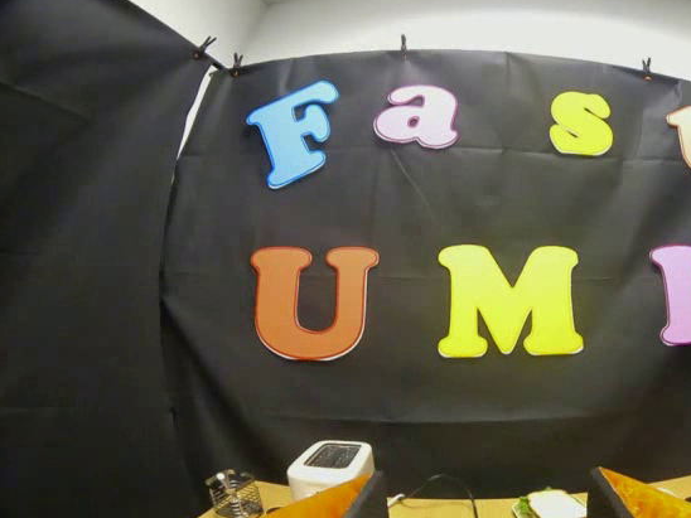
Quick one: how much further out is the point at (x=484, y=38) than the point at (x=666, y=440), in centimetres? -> 58.9
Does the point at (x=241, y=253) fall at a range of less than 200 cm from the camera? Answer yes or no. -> Yes
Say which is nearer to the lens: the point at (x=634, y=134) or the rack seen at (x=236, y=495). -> rack seen at (x=236, y=495)
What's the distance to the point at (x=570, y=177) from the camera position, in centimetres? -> 91.5
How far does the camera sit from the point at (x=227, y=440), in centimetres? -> 88.3
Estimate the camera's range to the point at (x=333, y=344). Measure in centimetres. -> 91.3
